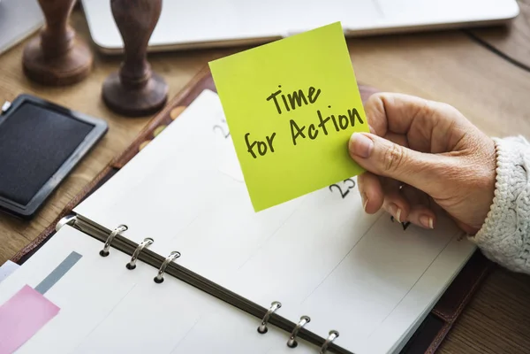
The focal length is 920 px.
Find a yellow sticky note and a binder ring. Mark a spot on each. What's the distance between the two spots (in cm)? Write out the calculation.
Yellow sticky note: pixel (292, 114), depth ≈ 47.3 cm
Binder ring: pixel (165, 265), depth ≈ 48.3 cm
Gap across the image ≈ 10.2 cm
Depth gap = 48.3 − 47.3 = 1.0 cm
Distance = √(gap across the image² + depth gap²) = √(10.2² + 1.0²) = 10.2 cm
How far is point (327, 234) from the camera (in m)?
0.509
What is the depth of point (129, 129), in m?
0.568
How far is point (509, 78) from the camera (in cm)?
62.4
